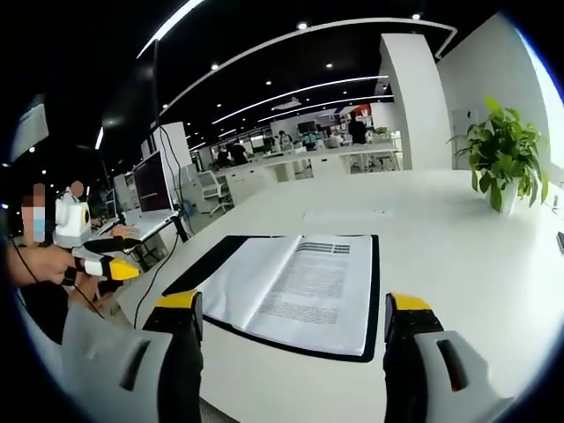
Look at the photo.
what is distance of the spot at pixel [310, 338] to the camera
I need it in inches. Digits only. 8
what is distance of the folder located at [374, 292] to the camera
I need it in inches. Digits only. 11
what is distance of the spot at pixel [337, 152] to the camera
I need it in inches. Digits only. 95
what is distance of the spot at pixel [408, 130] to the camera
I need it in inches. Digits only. 81
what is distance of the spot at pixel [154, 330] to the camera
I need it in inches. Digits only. 3
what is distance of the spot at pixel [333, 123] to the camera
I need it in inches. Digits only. 184
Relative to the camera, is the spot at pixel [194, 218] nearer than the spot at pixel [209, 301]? No.
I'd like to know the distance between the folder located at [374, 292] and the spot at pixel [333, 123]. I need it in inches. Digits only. 208
